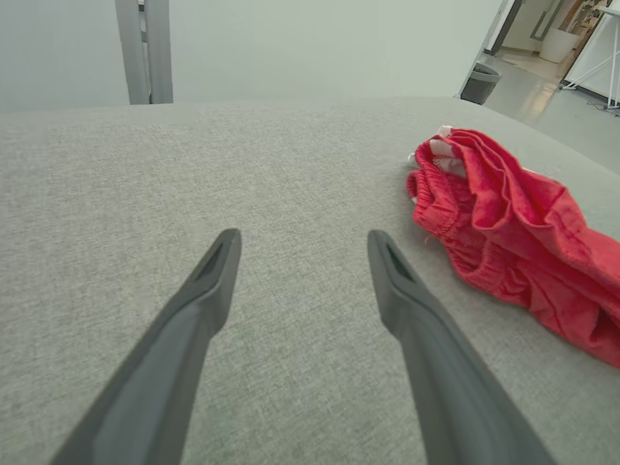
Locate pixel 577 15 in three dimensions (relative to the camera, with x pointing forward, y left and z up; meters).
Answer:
(3.371, -2.966, 2.402)

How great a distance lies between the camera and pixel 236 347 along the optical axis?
0.442ft

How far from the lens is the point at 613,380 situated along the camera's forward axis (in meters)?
0.177

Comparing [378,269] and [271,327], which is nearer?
[378,269]

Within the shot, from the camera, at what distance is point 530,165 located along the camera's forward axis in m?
0.358

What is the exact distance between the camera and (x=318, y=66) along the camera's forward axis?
700 mm

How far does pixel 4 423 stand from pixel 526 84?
3.875 meters

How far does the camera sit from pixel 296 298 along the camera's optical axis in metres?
0.159

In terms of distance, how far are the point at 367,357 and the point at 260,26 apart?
632 mm

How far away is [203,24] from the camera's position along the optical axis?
0.521m

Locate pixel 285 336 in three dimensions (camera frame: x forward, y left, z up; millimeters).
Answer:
(143, 11, -47)

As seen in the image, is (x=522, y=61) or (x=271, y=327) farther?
(x=522, y=61)

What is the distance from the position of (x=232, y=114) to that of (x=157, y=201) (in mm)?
156

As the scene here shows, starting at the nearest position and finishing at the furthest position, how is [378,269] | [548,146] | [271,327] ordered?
1. [378,269]
2. [271,327]
3. [548,146]

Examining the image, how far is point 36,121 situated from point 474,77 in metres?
1.263

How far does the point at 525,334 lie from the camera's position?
180 mm

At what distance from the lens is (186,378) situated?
6.6 centimetres

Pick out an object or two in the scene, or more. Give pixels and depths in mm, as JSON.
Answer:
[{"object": "dark bin", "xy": [480, 81], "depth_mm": 1113}, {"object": "upright grey post", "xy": [159, 53], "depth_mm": 514}]
